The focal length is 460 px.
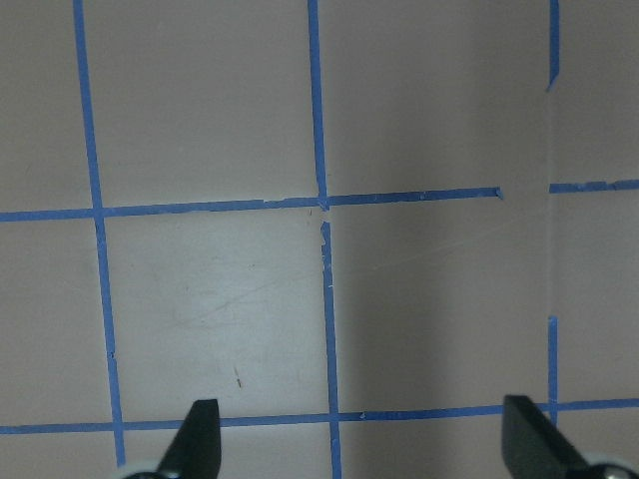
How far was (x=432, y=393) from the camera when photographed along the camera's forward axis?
506 millimetres

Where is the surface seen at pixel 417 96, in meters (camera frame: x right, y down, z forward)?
(0.098, -0.149, 0.474)

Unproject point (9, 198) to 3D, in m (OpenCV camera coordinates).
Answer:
(-0.331, -0.046, 0.489)

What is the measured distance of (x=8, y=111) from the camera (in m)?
0.479

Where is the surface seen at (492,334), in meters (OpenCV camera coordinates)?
(0.184, 0.101, 0.499)

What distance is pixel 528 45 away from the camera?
18.41 inches

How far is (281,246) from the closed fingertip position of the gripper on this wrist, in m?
0.340

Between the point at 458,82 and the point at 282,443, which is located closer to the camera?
the point at 458,82

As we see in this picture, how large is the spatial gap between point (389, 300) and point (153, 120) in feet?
1.023

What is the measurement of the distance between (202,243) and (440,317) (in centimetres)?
26.7

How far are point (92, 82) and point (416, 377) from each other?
1.517 feet

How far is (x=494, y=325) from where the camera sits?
0.498m

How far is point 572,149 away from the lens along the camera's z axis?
477 millimetres

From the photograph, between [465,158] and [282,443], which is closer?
[465,158]

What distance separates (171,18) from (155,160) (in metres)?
0.144

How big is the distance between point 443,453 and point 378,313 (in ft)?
0.573

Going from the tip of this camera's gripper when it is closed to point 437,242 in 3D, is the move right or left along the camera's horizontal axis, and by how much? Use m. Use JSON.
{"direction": "right", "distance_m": 0.110}

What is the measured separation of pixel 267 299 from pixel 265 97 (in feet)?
0.696

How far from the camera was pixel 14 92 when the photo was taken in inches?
18.79

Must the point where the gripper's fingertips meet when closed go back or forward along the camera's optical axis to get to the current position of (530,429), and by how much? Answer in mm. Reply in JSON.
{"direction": "back", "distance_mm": 36}

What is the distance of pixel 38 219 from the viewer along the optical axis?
49.1 centimetres

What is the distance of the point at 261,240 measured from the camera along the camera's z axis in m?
0.491

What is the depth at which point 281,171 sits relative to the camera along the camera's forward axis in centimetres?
48.3

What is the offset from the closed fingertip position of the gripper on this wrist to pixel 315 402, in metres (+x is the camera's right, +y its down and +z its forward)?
(-0.020, 0.120, 0.349)
